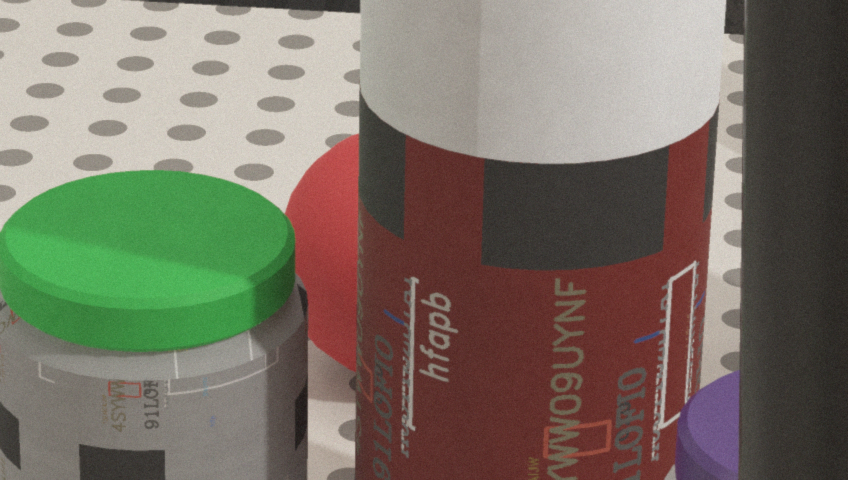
Estimate the camera's range to the jar at x=152, y=333. Answer: about 77.8 centimetres
Distance of the spot at pixel x=147, y=271 from the lens? Answer: about 78.8 centimetres
From where the camera stands, is the spot at pixel x=608, y=63 or the spot at pixel x=817, y=250 closer? Answer: the spot at pixel x=817, y=250
